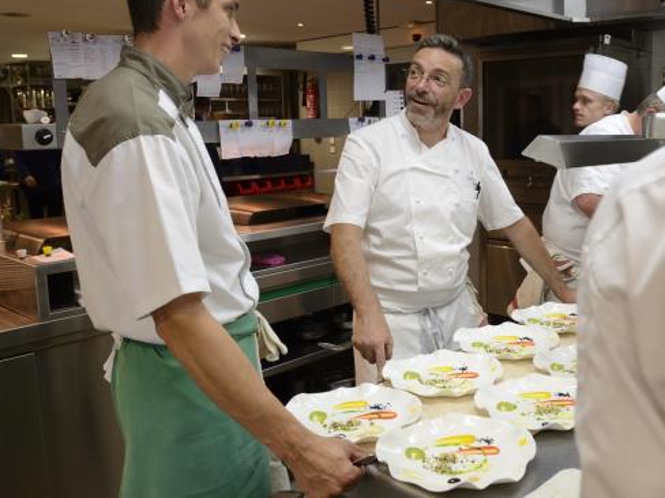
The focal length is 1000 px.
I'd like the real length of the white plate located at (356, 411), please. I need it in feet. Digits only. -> 0.9
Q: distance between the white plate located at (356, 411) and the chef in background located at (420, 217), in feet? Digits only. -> 2.9
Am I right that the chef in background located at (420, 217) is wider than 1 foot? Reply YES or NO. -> YES
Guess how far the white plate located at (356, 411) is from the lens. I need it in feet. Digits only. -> 6.8
